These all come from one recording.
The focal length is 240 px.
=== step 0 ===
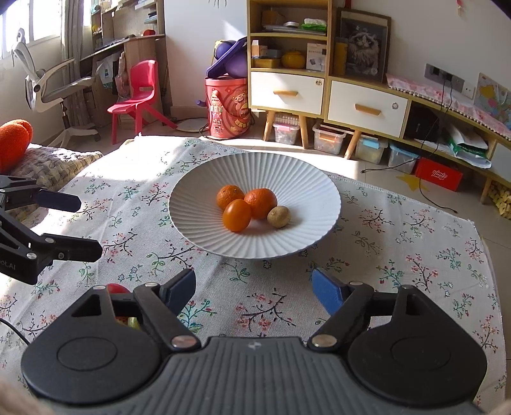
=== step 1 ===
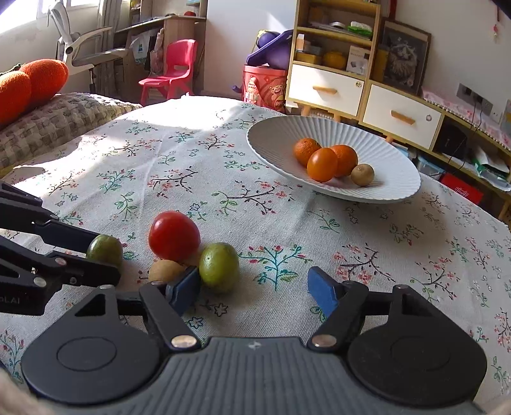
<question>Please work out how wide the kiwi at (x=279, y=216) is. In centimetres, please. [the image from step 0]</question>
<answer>The kiwi at (x=279, y=216): about 2.5 centimeters.</answer>
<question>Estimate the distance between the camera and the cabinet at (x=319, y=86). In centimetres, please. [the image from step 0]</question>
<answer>It's 92.7 centimeters away.</answer>
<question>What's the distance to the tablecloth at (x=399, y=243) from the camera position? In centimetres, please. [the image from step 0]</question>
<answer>Looks like 27.9 centimeters.</answer>
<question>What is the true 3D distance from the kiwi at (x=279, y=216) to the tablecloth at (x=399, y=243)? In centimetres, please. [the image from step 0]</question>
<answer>About 17.4 centimeters.</answer>
